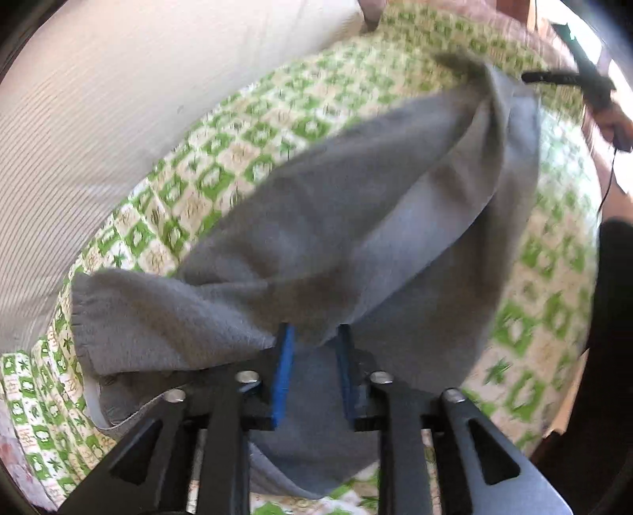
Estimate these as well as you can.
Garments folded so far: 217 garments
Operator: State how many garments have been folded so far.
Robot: 217 garments
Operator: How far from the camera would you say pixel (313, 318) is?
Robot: About 0.142 meters.
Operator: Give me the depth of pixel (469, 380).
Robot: Somewhere near 0.153 meters.
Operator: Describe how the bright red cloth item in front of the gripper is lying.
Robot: It's grey, not red, and lies crumpled.
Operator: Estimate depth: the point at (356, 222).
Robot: The depth is 0.166 meters.
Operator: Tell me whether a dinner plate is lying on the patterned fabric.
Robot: No, there is no dinner plate on the patterned fabric.
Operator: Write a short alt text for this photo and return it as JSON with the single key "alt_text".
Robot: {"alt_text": "A black gripper reaching toward a crumpled grey cloth item on a green and white patterned fabric"}
